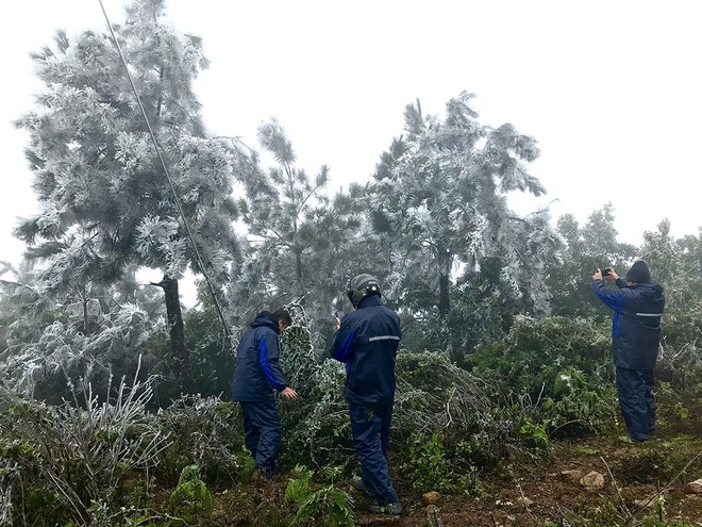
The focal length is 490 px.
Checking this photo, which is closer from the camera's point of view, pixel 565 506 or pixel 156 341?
pixel 565 506

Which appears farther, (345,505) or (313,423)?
(313,423)

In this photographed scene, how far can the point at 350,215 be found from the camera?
51.2 ft

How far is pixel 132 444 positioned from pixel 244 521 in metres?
1.04

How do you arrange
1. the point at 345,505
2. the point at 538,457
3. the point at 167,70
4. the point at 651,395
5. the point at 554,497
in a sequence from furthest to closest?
the point at 167,70 > the point at 651,395 > the point at 538,457 > the point at 554,497 > the point at 345,505

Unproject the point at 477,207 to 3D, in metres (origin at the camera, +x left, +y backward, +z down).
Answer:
(-3.40, -13.09, -1.52)

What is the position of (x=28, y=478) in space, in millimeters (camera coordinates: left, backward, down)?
(1876, -2820, 1249)

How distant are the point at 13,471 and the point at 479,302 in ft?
38.1

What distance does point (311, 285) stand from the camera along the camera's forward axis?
15094mm

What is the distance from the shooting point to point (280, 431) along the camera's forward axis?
4.26 metres

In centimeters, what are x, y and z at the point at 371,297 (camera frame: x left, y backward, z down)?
(-16, -386, 27)

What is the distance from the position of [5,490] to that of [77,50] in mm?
11803

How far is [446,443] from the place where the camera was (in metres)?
3.92

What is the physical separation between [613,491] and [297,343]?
3188 mm

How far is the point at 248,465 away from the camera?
402cm

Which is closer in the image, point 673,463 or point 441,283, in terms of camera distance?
point 673,463

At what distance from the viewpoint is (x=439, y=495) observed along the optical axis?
3367 mm

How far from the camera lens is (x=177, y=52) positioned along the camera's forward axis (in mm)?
12000

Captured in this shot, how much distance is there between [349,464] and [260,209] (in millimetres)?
11134

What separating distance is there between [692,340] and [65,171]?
1266 cm

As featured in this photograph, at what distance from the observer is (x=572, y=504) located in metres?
2.95

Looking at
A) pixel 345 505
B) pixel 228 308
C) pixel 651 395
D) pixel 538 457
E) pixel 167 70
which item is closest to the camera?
pixel 345 505

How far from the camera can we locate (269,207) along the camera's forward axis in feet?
47.8
